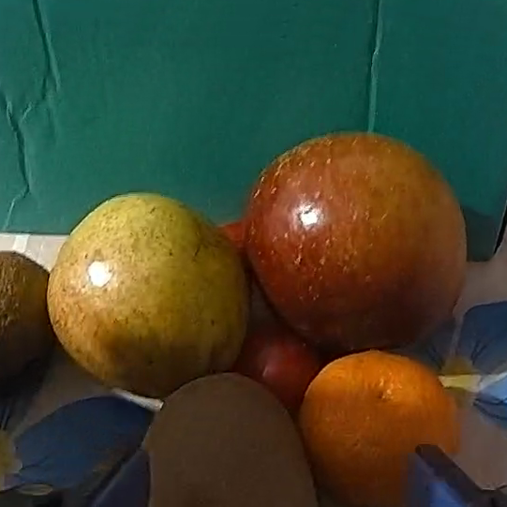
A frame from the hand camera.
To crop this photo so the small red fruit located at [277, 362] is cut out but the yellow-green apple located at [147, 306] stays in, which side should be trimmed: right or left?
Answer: right
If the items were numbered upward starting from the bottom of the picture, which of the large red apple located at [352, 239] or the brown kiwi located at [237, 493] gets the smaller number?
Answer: the brown kiwi
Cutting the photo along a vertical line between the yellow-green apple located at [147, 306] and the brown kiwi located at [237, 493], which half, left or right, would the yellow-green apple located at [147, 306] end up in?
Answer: left
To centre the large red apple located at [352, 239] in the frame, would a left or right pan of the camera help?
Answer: right
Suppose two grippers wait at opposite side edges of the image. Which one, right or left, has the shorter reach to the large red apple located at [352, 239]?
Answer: right
